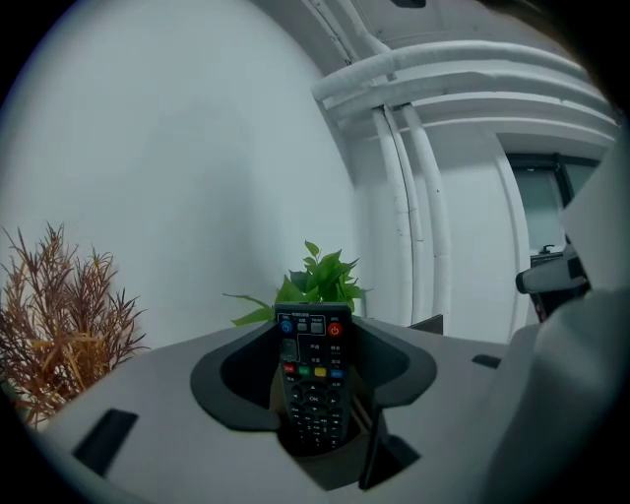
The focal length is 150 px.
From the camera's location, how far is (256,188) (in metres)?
0.35

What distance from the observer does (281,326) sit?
87 mm

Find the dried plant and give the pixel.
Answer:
(58, 315)

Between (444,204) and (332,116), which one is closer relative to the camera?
(444,204)

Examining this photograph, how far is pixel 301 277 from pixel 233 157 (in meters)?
0.32

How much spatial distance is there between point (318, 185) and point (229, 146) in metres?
0.40

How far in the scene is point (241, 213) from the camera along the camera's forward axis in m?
0.31

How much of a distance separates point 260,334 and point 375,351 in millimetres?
63

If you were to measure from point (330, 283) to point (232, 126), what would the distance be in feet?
1.45

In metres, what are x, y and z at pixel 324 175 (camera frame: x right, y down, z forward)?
(0.046, -0.354, 0.668)

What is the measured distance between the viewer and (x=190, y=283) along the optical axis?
0.705 feet

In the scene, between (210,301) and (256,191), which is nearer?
(210,301)

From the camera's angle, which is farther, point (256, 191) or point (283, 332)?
point (256, 191)

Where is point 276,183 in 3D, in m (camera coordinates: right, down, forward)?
(-0.113, -0.193, 0.407)

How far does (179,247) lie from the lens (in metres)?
0.20

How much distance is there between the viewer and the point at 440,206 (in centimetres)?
57.4

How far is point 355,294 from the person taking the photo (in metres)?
0.31

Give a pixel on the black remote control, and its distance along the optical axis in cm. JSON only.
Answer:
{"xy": [312, 379], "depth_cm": 8.2}

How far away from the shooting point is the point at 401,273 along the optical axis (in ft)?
2.23
